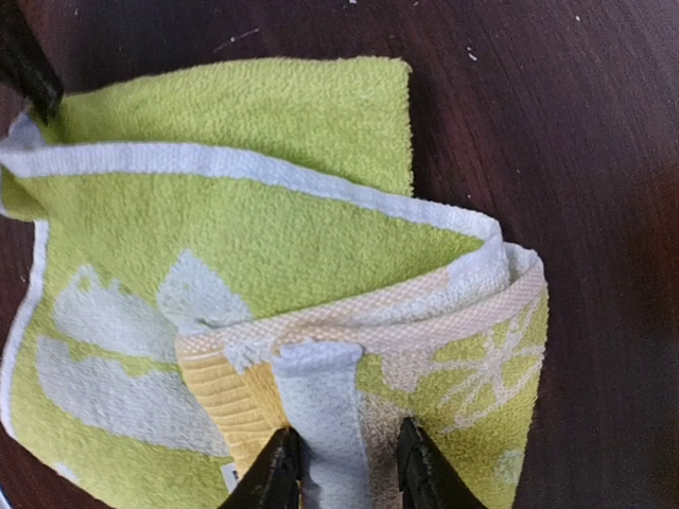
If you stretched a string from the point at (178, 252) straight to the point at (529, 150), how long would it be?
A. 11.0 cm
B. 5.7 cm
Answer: A.
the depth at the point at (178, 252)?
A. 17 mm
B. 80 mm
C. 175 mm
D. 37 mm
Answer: B.
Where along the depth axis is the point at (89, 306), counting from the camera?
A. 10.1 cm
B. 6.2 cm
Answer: A.
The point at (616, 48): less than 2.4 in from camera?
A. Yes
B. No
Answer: B.
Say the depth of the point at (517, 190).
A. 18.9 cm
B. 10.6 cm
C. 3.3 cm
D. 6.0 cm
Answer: B.
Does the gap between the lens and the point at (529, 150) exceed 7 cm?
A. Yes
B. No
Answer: A.
